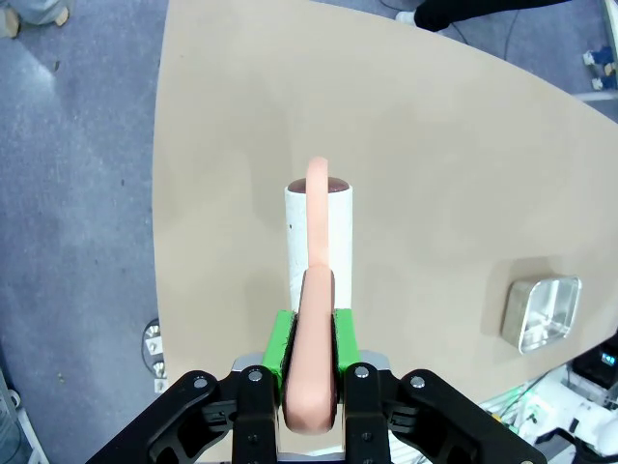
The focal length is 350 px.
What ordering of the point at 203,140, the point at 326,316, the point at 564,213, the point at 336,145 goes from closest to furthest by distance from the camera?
1. the point at 326,316
2. the point at 203,140
3. the point at 336,145
4. the point at 564,213

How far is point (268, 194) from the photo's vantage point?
1.246 ft

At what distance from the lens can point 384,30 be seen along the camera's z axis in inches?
15.42

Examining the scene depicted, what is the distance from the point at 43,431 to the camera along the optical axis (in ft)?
3.44

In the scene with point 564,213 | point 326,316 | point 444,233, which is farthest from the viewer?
point 564,213

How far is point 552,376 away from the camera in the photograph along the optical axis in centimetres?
85.0

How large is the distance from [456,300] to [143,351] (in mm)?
1114

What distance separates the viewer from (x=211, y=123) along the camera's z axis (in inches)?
13.77

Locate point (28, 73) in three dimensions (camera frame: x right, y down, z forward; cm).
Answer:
(-100.4, -58.7, 87.0)

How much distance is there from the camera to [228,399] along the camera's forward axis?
100mm

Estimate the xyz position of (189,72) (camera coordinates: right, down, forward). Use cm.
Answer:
(-12.7, -17.6, 33.4)

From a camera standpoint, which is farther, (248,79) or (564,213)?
(564,213)

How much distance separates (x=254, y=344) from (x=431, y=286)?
0.25m

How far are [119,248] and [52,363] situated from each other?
22.45 inches

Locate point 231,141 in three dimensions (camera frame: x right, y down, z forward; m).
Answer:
(-0.082, -0.102, 0.359)

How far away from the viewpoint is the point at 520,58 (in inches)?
60.86

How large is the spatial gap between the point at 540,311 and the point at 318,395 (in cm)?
64.8

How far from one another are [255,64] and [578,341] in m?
0.91

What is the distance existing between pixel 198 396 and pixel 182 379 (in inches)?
0.40

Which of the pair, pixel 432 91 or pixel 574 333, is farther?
pixel 574 333

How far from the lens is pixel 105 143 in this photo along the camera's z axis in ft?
3.33

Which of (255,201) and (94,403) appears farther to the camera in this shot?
(94,403)

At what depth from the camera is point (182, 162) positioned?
347 mm
